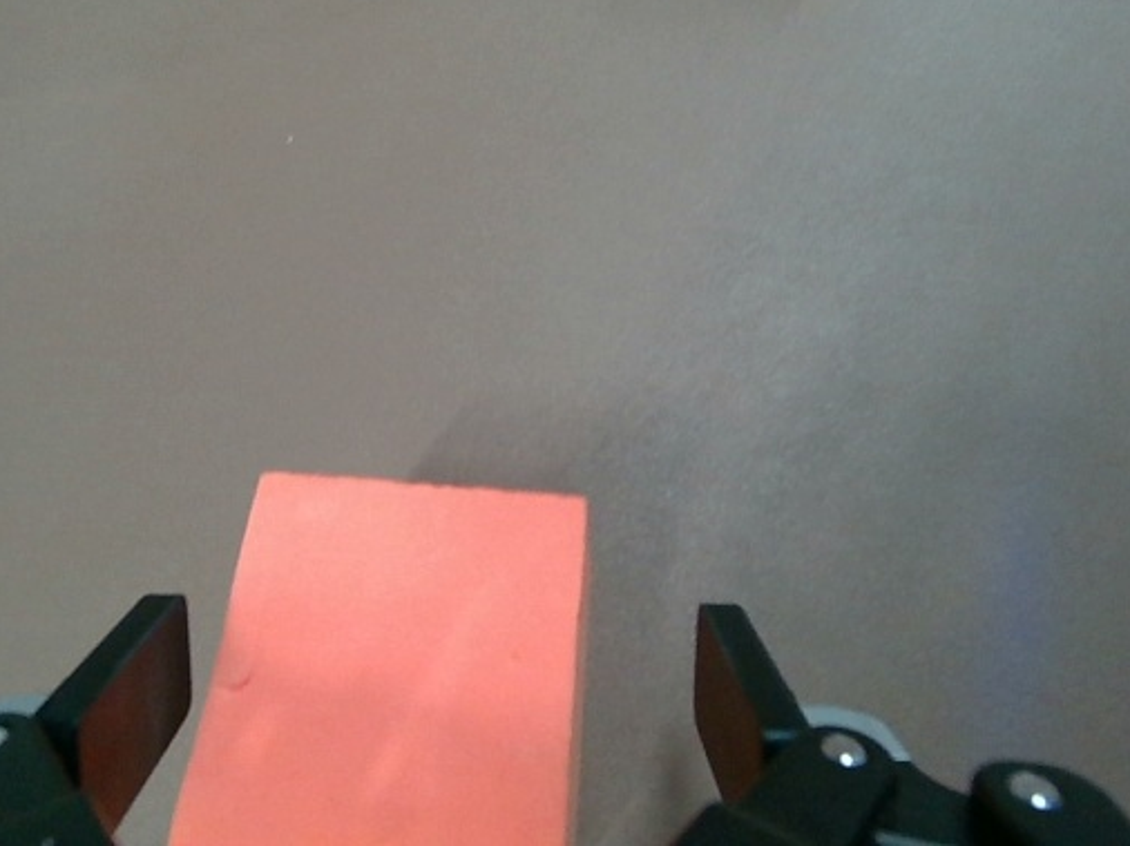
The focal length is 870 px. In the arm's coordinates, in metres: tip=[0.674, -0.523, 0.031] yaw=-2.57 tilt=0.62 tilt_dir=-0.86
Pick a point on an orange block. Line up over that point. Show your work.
Orange block: pixel (405, 657)
Spot straight below the gripper: (443, 647)
Offset right in the picture ≈ -0.002 m
Offset up in the picture ≈ -0.006 m
Picture right, in the arm's axes = (cos(yaw), sin(yaw)) = (cos(-2.57), sin(-2.57)) = (-0.841, -0.541)
Picture up, in the arm's axes = (-sin(yaw), cos(yaw)) = (0.541, -0.841)
Move = offset right × picture right + offset up × picture up = -0.002 × (-0.841, -0.541) + (-0.006) × (0.541, -0.841) = (-0.002, 0.006) m
Target = tip + move = (0.674, -0.523) + (-0.002, 0.006) = (0.672, -0.517) m
Length of the move = √((-0.002)² + 0.006²) = 0.006 m
Already lined up (within 0.02 m)? 0.006 < 0.02, so yes
